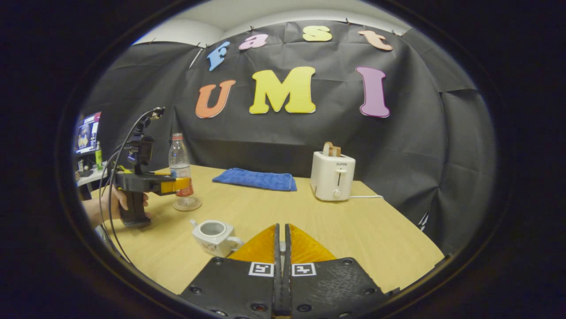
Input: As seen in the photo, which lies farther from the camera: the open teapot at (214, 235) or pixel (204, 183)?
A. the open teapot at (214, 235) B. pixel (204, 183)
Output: B
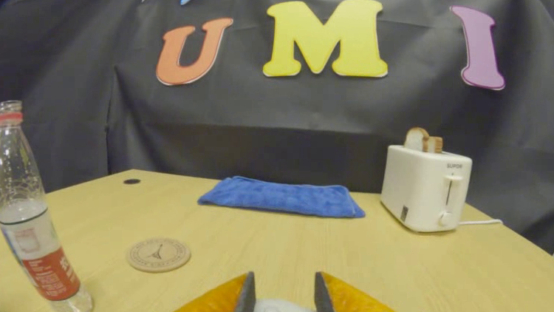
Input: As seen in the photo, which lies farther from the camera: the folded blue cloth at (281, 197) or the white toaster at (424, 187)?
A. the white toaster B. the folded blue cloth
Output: B
